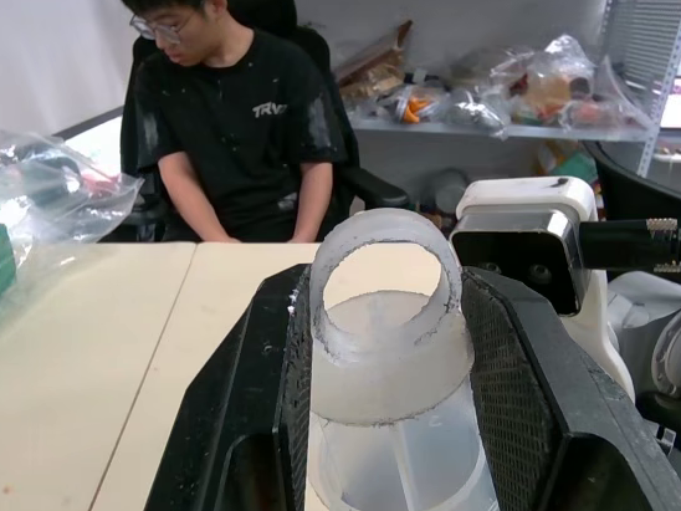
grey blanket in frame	No.
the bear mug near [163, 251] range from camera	Not in this picture.
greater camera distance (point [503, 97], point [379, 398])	Point [503, 97].
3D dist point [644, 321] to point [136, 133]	109.5 cm.
